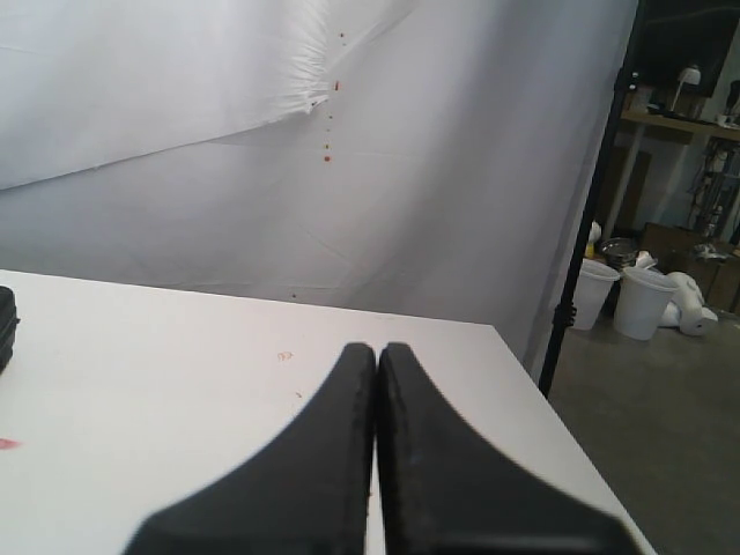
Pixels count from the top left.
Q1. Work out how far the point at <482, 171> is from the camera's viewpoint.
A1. It's roughly 41.0 inches from the lens.

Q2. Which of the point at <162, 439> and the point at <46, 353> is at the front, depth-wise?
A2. It looks like the point at <162, 439> is nearer.

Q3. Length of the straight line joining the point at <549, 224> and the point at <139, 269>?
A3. Best guess: 29.7 inches.

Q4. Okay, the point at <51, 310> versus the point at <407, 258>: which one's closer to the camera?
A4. The closer one is the point at <51, 310>.

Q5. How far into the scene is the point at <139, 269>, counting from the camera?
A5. Close to 39.6 inches.

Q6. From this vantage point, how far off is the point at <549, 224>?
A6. Looks like 42.7 inches.

